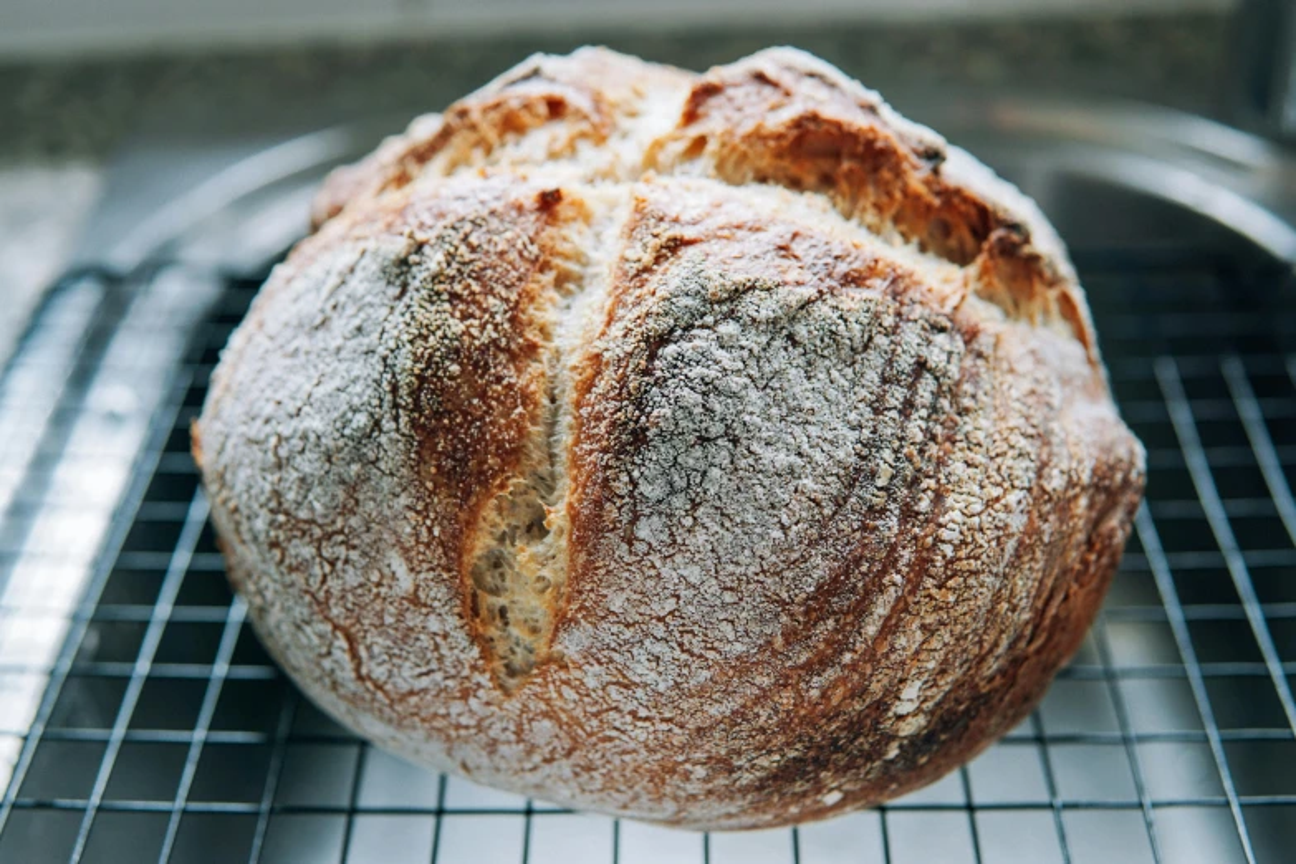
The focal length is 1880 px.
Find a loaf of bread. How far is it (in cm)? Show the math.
Location: (671, 447)
Opposite edges: (201, 421), (1141, 467)
Size in pixels = √((1141 − 201)² + (467 − 421)²) = 941 px
True size ≈ 22.0 cm
Depth = focal length × true size ÷ size in pixels = 1880 × 22.0 ÷ 941 = 44.0 cm
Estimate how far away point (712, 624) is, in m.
0.421
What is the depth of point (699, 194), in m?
0.454
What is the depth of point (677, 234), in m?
0.440
